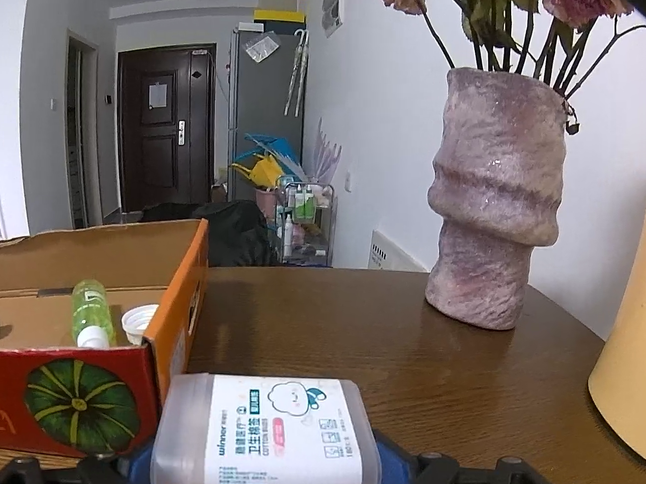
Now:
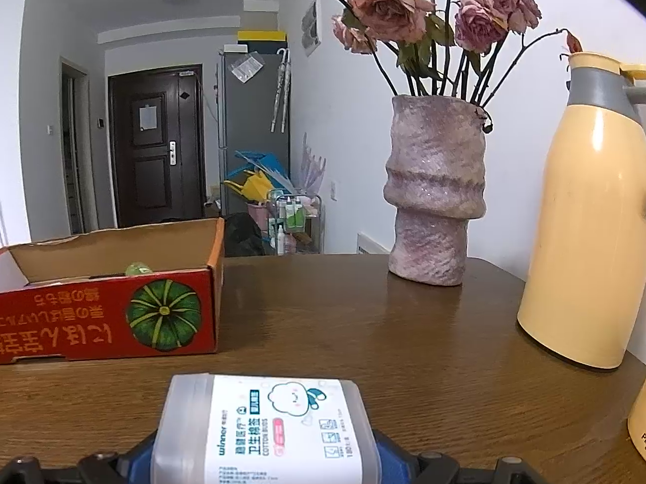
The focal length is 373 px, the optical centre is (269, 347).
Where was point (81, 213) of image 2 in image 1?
[83, 190]
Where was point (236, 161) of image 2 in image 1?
[245, 144]
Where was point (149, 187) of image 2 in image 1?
[156, 166]
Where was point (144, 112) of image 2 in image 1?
[154, 89]
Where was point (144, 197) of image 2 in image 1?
[150, 176]
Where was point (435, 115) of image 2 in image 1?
[512, 100]
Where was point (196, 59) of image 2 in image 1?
[210, 38]
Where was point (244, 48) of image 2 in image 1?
[260, 27]
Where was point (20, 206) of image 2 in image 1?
[17, 183]
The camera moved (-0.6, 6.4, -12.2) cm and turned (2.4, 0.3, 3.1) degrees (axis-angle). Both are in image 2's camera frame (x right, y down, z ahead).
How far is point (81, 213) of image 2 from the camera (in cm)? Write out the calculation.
Match in image 1: (83, 190)
Lens distortion: too large to triangulate
Estimated depth: about 327.3 cm
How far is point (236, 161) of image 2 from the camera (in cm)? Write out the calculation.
Match in image 1: (245, 144)
Lens distortion: too large to triangulate
Estimated depth: about 258.0 cm
